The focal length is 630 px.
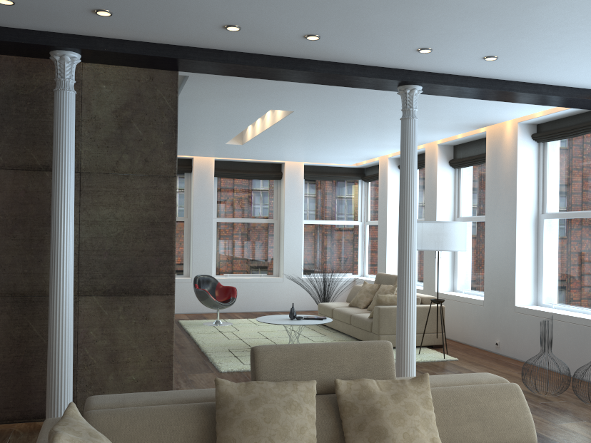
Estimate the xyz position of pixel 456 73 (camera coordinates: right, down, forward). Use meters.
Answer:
(1.45, -1.33, 5.68)

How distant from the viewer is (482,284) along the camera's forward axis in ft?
30.3

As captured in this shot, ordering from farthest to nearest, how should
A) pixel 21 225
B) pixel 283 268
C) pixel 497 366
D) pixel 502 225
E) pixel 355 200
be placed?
1. pixel 355 200
2. pixel 283 268
3. pixel 502 225
4. pixel 497 366
5. pixel 21 225

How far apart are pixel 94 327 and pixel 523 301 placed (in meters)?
5.33

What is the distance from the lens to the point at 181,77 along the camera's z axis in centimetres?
627

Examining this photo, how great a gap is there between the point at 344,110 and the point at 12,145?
147 inches

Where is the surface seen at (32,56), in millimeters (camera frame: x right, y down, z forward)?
(-2067, -1296, 5055)

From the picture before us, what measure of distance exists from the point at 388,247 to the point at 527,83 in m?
6.04

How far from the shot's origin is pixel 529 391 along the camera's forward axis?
6.24 meters

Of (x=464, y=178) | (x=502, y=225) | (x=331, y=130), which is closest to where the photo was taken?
(x=502, y=225)

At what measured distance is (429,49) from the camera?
495 cm

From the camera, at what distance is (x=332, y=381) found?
3277 mm

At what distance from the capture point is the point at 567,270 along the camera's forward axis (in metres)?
7.51

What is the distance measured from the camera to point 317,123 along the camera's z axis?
27.3ft

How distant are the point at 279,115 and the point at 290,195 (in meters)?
4.66

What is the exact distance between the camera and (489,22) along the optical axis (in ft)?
14.2

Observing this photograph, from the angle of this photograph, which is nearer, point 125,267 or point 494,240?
point 125,267

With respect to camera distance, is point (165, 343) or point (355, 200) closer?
point (165, 343)

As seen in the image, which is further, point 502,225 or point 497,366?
point 502,225

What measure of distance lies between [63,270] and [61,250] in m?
0.16

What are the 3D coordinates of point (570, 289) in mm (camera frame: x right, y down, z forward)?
(3281, 817, 7457)

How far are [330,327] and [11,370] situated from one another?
234 inches

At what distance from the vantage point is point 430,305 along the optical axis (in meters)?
8.06
